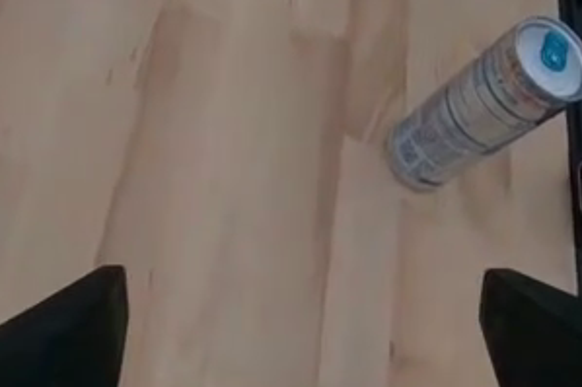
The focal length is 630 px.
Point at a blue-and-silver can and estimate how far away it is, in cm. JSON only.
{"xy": [526, 78], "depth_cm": 32.3}
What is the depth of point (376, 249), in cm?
41.1
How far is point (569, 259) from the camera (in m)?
0.464
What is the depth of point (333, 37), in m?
0.461
